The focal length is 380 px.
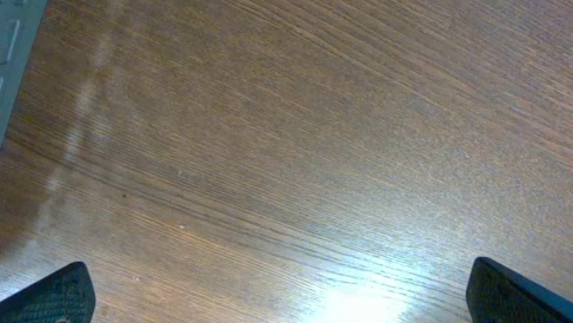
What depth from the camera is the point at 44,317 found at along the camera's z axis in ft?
0.25

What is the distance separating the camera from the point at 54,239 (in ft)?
1.02

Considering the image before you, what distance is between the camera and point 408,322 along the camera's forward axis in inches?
13.75

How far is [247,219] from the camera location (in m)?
0.31

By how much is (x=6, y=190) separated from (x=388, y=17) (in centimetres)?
32.2

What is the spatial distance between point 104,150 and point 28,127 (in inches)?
2.26

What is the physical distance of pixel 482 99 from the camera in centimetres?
29.1

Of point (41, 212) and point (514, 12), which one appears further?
point (41, 212)

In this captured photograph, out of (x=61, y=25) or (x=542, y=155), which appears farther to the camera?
(x=542, y=155)

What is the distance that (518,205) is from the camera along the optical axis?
1.046 ft

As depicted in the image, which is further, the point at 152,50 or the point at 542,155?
the point at 542,155

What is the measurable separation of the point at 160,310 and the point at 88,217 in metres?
0.10

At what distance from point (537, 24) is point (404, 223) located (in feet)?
0.59

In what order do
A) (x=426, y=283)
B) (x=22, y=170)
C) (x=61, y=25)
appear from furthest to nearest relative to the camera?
1. (x=426, y=283)
2. (x=22, y=170)
3. (x=61, y=25)

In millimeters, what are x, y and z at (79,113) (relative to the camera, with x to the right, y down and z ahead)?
(-155, -36, 283)

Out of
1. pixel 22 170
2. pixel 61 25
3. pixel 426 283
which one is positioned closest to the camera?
pixel 61 25

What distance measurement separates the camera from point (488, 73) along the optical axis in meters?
0.29

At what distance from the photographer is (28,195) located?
0.30 meters

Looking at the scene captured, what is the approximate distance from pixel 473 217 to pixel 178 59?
268 mm

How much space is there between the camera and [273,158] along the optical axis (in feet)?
0.98

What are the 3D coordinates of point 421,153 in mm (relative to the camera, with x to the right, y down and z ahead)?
(107, -6, 303)

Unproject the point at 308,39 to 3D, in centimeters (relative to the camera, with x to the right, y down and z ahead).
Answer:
(1.6, -8.8, 27.4)
